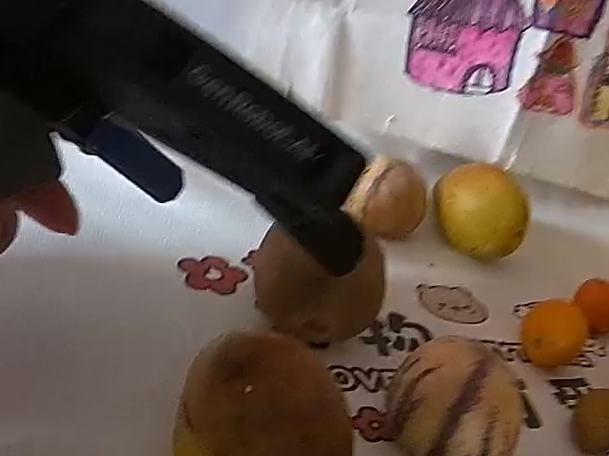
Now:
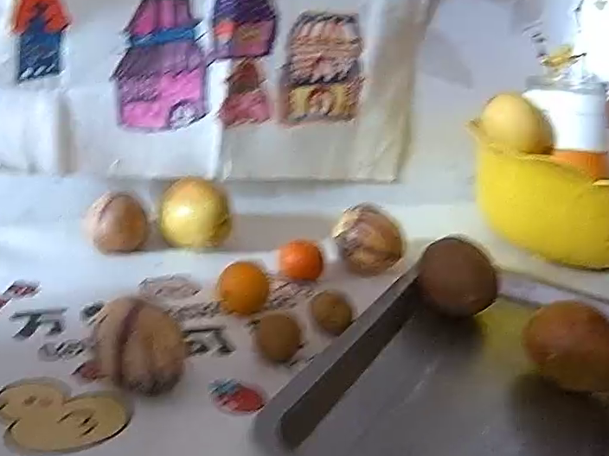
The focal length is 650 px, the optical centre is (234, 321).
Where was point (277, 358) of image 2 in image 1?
[592, 448]
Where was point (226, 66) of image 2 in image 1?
[542, 38]
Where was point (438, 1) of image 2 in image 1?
out of view
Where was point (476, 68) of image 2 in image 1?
out of view
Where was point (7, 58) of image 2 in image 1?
out of view
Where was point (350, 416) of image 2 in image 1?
out of view
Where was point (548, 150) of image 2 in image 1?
out of view
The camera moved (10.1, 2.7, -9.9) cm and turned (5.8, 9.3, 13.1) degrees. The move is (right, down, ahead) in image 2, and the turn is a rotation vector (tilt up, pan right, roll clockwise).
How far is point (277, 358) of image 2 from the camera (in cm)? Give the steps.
Match in image 1: (592, 448)
Lens distortion: too large to triangulate
Depth by eye: about 35.8 cm
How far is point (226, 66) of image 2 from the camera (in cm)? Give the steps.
Match in image 1: (542, 38)
Lens distortion: too large to triangulate
Depth by eye: about 49.3 cm
